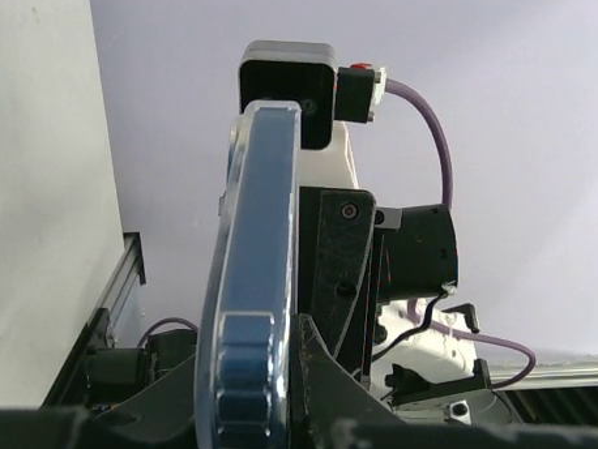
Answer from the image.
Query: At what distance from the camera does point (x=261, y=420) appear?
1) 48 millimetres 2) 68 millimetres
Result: 2
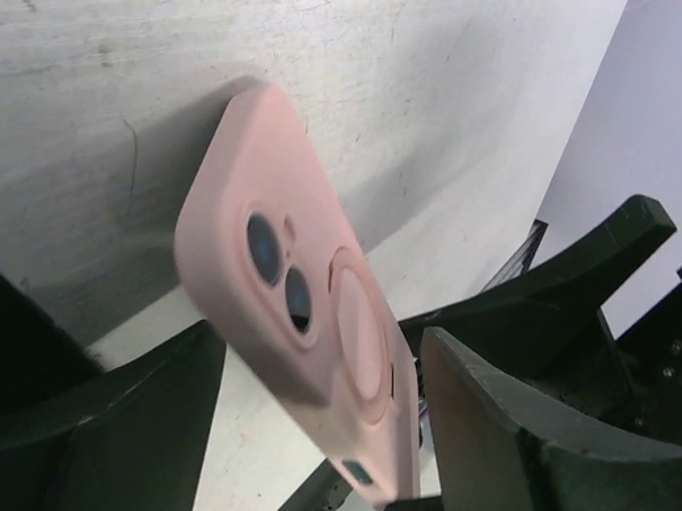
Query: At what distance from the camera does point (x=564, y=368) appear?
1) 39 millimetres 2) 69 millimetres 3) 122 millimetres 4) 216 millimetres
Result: 4
